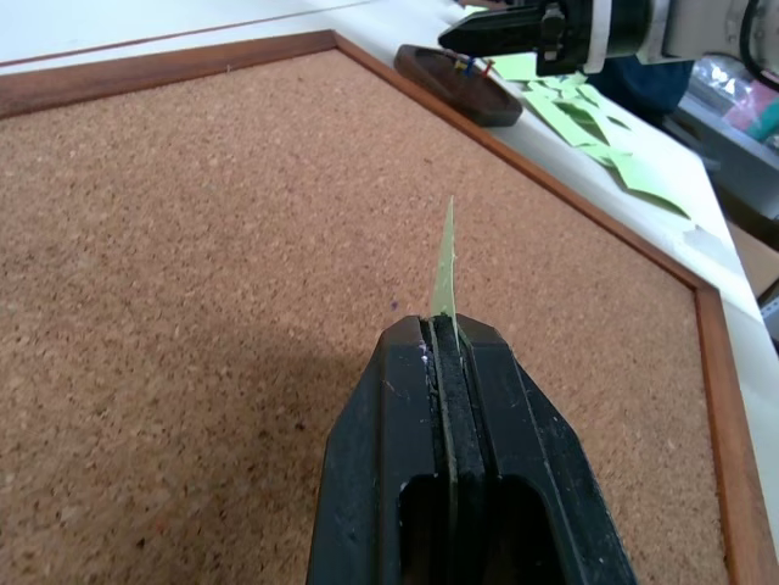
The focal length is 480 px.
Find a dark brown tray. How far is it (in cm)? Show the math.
Position in the image: (475, 96)
Endpoints: (402, 46), (516, 120)
Size in pixels = √((516 − 402)² + (120 − 46)²) = 136 px
True size ≈ 10.2 cm
Depth = focal length × true size / size in pixels = 480 × 10.2 / 136 = 36.0 cm
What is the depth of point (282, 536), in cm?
10.0
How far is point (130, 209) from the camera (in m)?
0.142
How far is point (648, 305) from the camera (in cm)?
24.3
